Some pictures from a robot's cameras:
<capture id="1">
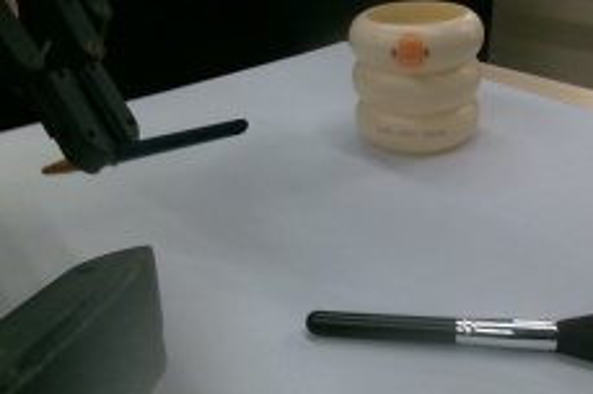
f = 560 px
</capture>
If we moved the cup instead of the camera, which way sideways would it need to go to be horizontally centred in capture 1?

Left

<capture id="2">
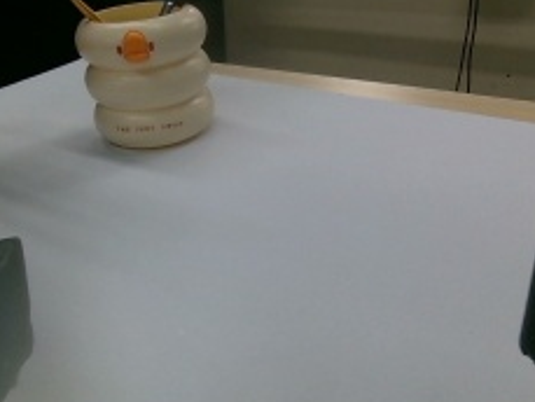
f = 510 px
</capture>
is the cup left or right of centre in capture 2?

Left

